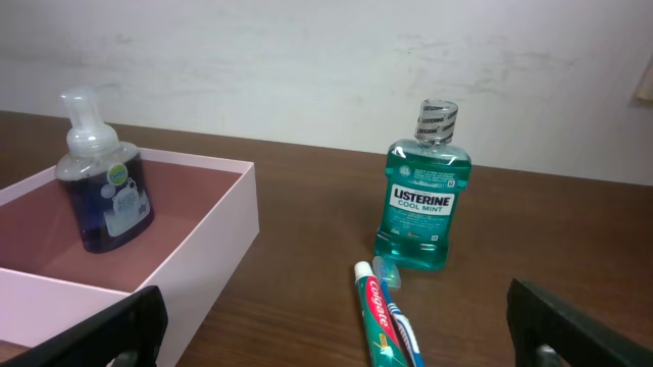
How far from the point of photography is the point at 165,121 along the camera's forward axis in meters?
0.694

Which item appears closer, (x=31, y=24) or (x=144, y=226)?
(x=144, y=226)

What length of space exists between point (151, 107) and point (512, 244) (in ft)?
2.277

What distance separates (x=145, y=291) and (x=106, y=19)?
721 mm

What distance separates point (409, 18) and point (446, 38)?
65 mm

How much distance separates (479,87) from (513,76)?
52 millimetres

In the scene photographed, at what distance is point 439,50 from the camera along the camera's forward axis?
20.69 inches

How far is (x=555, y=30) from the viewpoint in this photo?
48.2 cm

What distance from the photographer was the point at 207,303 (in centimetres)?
29.3

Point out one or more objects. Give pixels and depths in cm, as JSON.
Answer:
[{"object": "teal mouthwash", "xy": [420, 204], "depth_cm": 31.8}]

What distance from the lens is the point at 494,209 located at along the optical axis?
1.545ft

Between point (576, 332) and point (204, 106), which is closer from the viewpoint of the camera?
point (576, 332)

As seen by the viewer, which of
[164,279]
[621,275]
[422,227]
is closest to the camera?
[164,279]

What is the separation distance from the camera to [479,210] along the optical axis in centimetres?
46.7

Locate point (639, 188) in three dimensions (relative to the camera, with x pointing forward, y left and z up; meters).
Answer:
(0.546, -0.525, -0.010)

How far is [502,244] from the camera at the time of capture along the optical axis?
40.3cm

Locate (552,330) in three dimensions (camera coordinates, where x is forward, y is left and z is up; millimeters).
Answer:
(74, -52, -34)

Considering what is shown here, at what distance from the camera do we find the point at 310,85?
59.4cm
